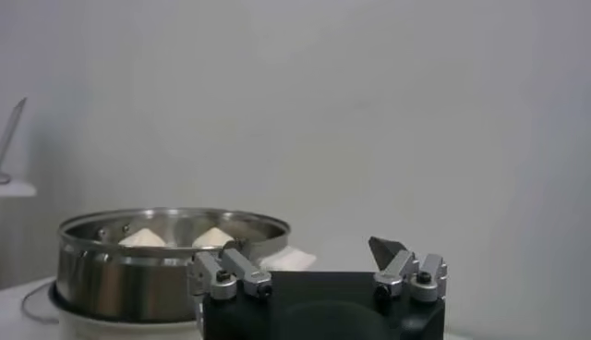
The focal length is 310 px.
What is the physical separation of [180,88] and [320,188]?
38.6 centimetres

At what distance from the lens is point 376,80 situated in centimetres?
51.6

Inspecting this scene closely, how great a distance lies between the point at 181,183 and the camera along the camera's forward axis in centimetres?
70.7

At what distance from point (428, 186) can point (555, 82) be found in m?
0.221

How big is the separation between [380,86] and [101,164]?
2.405 feet

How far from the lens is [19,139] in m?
0.931

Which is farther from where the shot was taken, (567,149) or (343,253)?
(343,253)

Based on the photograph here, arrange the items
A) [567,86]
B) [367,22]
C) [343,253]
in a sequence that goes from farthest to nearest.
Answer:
[343,253] → [367,22] → [567,86]

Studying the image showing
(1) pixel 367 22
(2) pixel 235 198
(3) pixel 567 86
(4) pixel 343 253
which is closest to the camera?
(3) pixel 567 86

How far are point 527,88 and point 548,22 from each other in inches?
3.48

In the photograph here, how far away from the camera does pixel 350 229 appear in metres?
0.564

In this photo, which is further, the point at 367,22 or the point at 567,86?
the point at 367,22

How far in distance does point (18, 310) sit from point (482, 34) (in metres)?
0.903

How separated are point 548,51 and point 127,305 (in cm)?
60.2

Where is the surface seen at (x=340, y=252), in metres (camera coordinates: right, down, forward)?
(0.078, 0.148, 0.576)

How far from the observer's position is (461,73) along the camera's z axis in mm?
467

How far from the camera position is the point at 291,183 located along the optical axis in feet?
1.969

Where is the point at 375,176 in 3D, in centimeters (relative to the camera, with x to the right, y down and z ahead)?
(13.3, 0.4, 53.5)

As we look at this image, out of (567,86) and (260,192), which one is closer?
(567,86)

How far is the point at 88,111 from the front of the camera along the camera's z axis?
2.627 ft

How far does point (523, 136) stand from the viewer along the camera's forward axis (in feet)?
1.467

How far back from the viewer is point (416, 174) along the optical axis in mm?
509

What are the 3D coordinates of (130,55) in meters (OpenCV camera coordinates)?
(-0.400, -0.279, 0.722)
